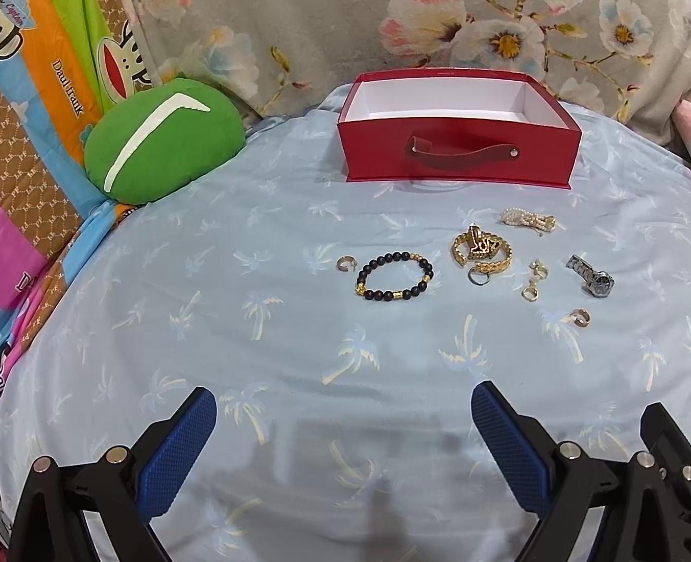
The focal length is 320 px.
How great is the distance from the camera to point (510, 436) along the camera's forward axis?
0.075 metres

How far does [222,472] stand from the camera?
0.578ft

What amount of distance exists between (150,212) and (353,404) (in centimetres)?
51.6

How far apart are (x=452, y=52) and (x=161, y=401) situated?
0.744 m

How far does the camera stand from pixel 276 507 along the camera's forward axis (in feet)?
0.516

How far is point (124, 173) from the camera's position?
47.2 centimetres

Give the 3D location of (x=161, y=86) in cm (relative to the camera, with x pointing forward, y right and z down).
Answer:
(53.8, -42.5, -46.1)

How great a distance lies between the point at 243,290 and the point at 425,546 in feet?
0.887

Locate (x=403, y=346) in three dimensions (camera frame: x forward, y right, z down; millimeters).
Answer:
(231, 44, 49)

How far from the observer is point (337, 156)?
0.498 meters

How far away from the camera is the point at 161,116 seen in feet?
1.641

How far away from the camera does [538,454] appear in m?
0.062

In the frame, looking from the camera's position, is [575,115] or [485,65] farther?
[485,65]

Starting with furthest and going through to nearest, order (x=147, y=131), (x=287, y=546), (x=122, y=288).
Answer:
1. (x=147, y=131)
2. (x=122, y=288)
3. (x=287, y=546)

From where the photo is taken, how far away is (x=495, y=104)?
492mm

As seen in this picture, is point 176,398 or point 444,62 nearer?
point 176,398

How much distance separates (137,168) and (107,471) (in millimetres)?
610
